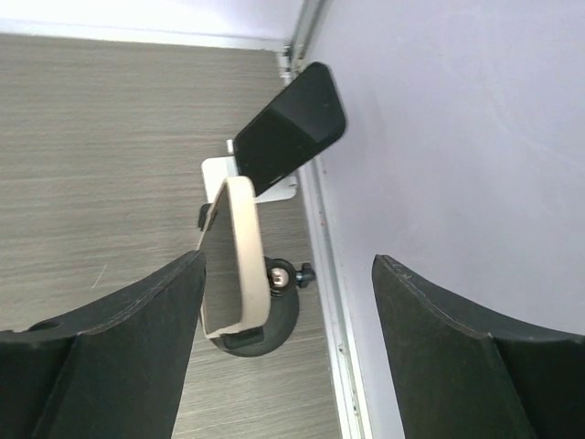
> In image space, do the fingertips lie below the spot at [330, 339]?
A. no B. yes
A
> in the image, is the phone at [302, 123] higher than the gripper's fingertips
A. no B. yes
B
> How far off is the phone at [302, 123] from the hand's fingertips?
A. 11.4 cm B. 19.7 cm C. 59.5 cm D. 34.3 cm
B
